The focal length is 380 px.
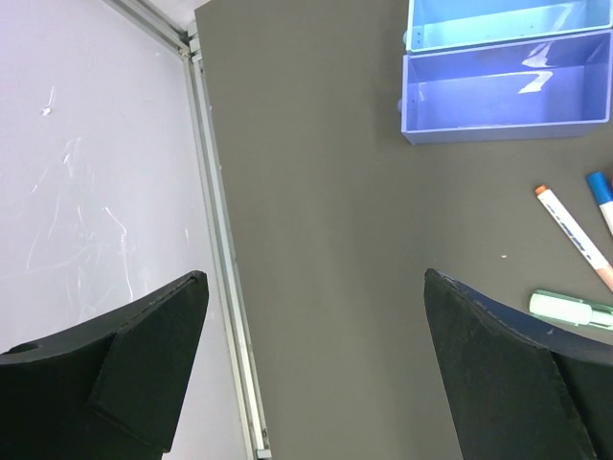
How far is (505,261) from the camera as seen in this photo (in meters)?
0.382

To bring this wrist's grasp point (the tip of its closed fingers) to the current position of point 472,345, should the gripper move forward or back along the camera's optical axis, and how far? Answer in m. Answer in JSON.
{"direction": "back", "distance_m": 0.047}

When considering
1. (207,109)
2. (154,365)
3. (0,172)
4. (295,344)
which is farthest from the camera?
(207,109)

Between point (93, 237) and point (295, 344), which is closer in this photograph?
point (93, 237)

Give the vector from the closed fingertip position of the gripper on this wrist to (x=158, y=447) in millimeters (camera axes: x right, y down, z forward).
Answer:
(-44, 42, -44)

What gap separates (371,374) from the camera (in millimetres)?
424

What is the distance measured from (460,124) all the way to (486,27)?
0.111m

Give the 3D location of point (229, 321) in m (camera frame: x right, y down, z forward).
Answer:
(-0.120, 0.133, 0.547)

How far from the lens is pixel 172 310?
115 mm

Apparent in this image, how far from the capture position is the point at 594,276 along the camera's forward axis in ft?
1.153

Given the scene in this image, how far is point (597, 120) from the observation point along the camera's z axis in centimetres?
30.5

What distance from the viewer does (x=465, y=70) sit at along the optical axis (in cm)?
38.6

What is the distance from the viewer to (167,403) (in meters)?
0.111

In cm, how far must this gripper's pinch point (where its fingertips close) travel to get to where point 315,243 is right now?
31.8

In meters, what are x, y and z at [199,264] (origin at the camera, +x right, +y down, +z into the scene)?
(-0.166, 0.051, 0.555)

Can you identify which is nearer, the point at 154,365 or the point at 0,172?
the point at 154,365

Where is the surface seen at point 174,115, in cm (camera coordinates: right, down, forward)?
(-21.5, -18.1, 58.7)

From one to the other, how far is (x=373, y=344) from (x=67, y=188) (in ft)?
1.230

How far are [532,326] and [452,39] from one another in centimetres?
42.4

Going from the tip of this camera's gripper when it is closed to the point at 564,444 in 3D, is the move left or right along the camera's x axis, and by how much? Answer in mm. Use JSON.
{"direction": "right", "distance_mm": 45}

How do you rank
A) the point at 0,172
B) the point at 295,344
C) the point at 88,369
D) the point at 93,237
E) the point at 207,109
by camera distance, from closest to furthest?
the point at 88,369, the point at 0,172, the point at 93,237, the point at 295,344, the point at 207,109

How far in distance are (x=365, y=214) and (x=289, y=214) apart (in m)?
0.100

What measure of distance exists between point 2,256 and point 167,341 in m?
0.311

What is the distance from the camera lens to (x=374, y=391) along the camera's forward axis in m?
0.421

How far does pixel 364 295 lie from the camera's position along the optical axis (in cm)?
43.6

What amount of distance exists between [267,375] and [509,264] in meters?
0.312
